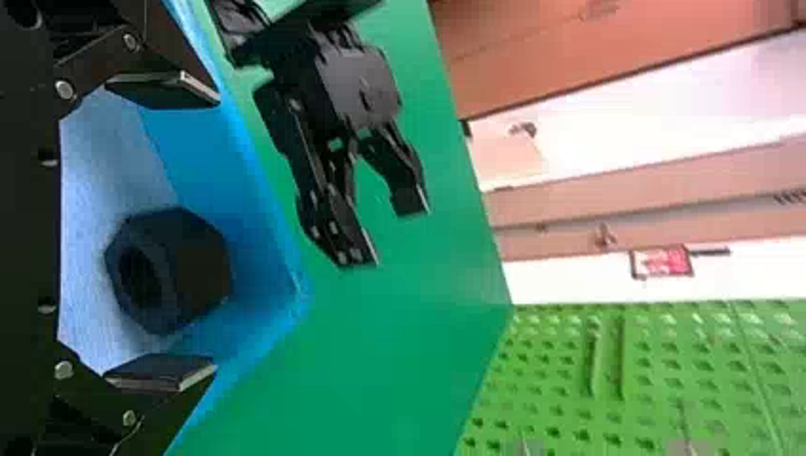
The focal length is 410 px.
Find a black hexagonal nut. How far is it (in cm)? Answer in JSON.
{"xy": [172, 270], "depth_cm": 31.2}
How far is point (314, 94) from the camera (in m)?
0.221
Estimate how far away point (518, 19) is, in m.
2.418
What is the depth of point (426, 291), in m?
0.767
